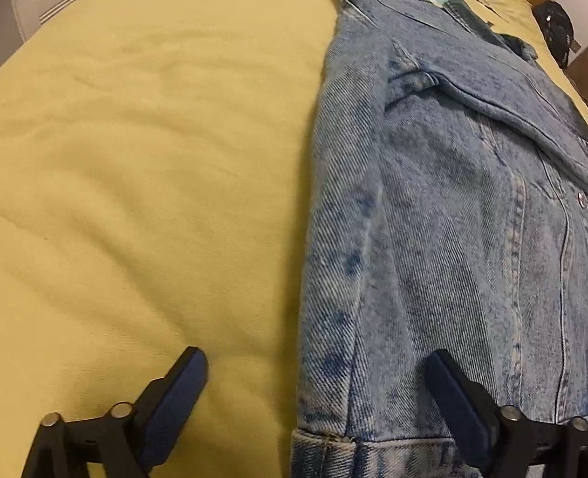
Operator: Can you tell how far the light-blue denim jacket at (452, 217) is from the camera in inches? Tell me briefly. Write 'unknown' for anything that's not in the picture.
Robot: Close to 5.3 inches.
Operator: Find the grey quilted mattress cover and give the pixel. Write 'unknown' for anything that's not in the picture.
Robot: unknown
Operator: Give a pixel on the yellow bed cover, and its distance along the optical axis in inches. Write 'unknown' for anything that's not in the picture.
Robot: (126, 189), 4.7 inches
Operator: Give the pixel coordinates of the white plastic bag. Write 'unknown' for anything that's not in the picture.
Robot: unknown
